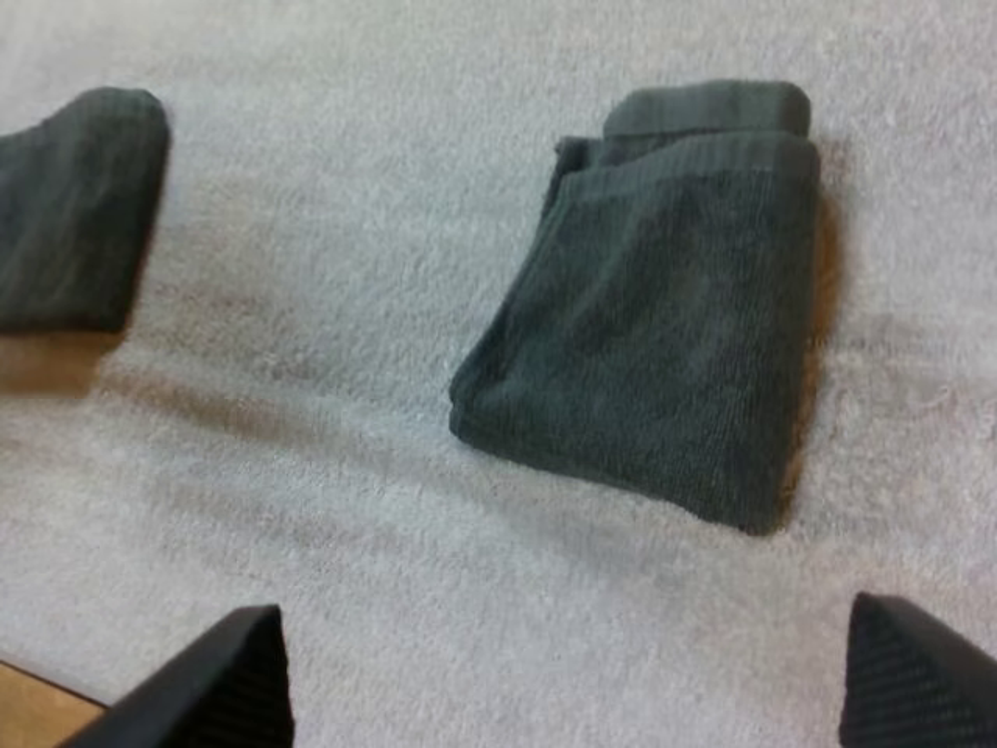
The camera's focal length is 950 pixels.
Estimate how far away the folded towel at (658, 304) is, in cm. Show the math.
Physical size ≈ 15.3 cm
Endpoints: (605, 481), (728, 79)
Size in the image = √((728 − 605)² + (481 − 79)²) = 420 px
Distance from the camera = focal length × physical size / size in the image = 950 × 15.3 / 420 = 34.6 cm
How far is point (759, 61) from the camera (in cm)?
37.7
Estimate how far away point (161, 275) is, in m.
0.50
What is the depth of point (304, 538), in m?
0.41
